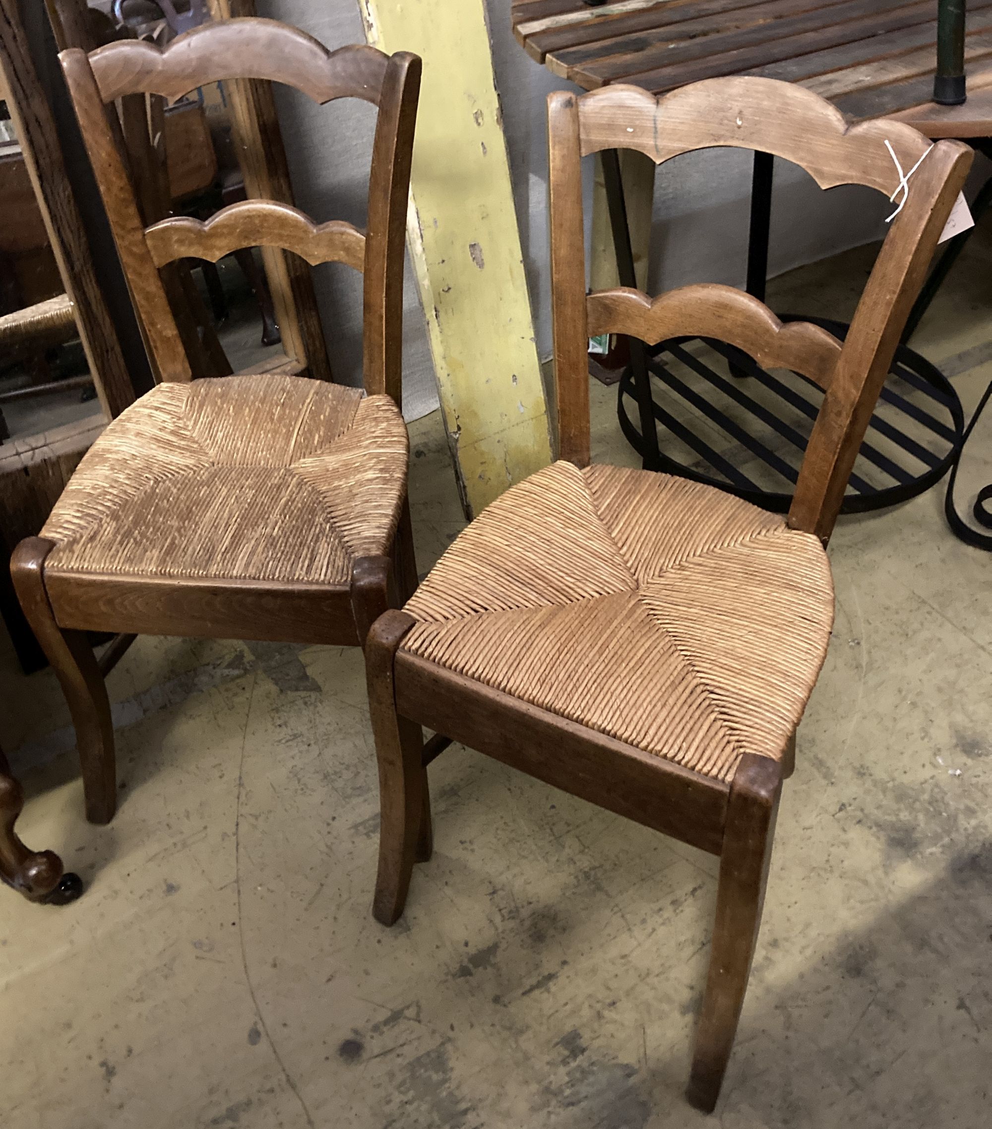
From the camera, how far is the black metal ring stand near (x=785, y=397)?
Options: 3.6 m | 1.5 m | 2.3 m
2.3 m
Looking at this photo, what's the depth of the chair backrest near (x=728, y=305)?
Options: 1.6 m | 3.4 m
1.6 m
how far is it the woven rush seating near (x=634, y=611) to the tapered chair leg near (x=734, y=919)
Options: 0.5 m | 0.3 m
0.3 m
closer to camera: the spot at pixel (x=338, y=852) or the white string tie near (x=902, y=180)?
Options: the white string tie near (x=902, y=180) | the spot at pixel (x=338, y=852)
the white string tie near (x=902, y=180)
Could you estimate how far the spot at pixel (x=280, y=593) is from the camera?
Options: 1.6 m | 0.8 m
1.6 m
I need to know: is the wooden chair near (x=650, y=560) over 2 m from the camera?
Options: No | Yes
No
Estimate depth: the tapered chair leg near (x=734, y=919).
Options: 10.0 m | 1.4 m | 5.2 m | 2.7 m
1.4 m
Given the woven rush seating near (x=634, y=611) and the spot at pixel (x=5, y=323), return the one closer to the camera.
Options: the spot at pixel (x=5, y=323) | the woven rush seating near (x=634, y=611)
the woven rush seating near (x=634, y=611)
